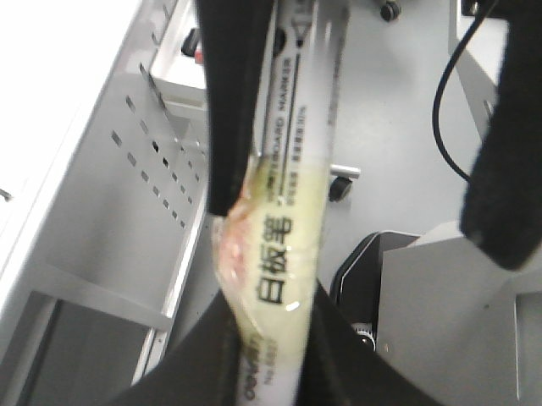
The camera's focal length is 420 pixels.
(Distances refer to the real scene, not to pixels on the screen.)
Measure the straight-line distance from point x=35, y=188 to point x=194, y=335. About 191 mm.
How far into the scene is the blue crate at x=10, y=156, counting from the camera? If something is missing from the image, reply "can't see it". can't see it
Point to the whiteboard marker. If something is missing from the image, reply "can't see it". x=284, y=229
